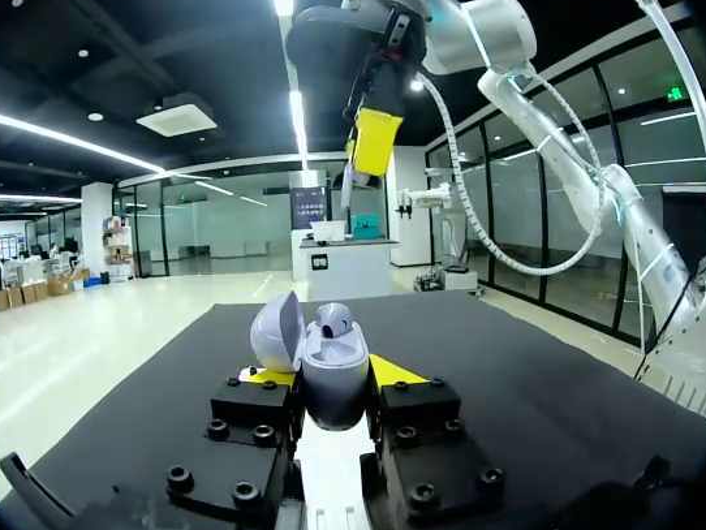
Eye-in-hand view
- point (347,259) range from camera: 9 ft
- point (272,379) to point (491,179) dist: 13 ft
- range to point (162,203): 14 ft
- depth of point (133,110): 7 ft
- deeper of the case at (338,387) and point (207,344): point (207,344)
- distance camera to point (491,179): 11 ft
